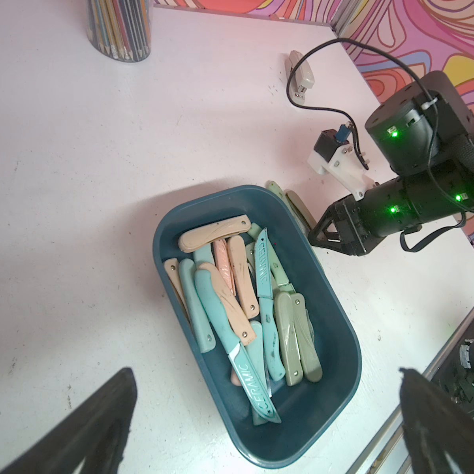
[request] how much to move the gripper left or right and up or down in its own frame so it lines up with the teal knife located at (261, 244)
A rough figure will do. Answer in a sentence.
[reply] The sideways and vertical offset from the gripper's axis to the teal knife located at (261, 244) is 2 mm to the left and 77 mm down.
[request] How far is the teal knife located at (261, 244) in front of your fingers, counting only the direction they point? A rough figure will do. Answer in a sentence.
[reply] The forward offset of the teal knife located at (261, 244) from the gripper's fingertips along the approach axis is 234 mm.
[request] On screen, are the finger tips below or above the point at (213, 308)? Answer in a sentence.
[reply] In the 2D image, the finger tips are below the point at (213, 308).
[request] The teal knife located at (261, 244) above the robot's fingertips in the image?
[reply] Yes.
